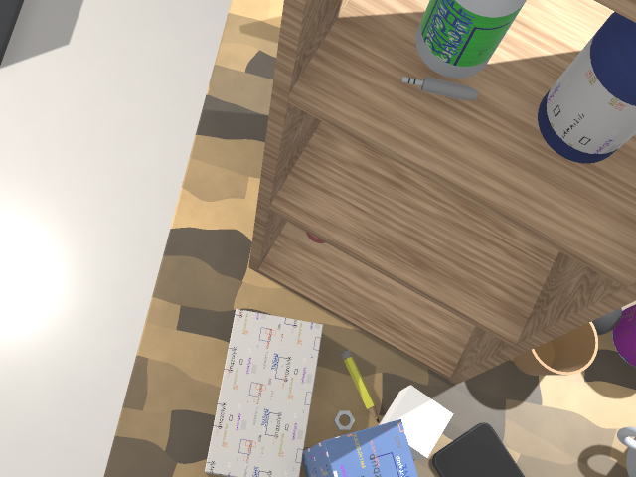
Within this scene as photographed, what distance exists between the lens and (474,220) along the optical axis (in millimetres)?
719

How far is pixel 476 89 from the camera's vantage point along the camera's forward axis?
52.1 centimetres

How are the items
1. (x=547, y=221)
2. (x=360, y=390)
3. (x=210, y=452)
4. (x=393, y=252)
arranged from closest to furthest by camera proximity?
(x=547, y=221) → (x=393, y=252) → (x=210, y=452) → (x=360, y=390)

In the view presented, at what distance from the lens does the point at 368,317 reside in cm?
89.5

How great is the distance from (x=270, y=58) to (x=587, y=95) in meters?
0.591

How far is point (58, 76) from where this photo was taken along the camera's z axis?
1605mm

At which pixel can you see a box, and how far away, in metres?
[264, 397], 0.830 metres

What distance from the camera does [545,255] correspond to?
0.717 metres

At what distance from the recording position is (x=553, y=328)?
2.029ft

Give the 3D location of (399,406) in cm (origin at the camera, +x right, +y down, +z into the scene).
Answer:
(8.4, 17.2, 82.8)

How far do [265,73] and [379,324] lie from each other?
1.102ft

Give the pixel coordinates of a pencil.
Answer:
(360, 383)

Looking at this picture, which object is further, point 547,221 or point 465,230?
point 465,230

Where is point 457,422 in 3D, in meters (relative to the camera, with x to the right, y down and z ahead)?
(0.152, 0.201, 0.883)

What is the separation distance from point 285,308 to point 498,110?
440 mm

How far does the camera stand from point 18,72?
62.90 inches

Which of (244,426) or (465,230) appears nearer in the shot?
(465,230)

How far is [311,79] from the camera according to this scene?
0.509m

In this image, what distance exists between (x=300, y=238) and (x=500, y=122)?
0.427 metres
